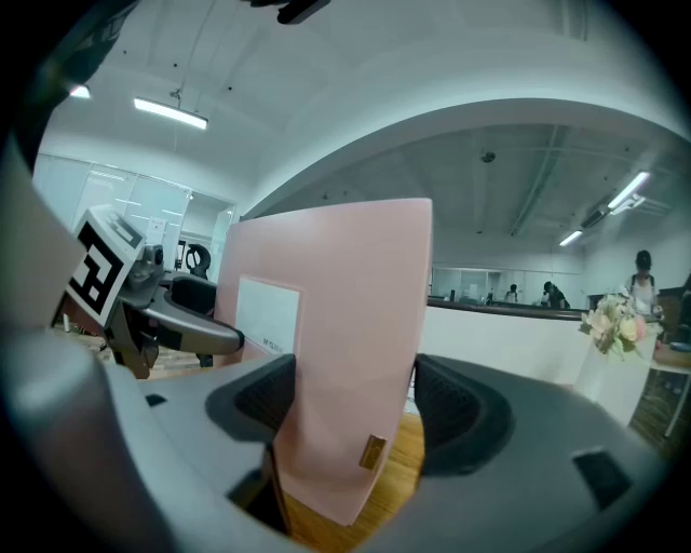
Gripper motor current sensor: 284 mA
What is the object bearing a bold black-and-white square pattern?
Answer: A fiducial marker
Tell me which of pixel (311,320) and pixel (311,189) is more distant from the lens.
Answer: pixel (311,189)
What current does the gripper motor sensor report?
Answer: 284 mA
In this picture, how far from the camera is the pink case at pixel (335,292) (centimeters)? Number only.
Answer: 9
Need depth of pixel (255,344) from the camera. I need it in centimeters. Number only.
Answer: 11
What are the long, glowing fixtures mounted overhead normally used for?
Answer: They are normally used to illuminate the room.
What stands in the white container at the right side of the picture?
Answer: A bouquet of flowers
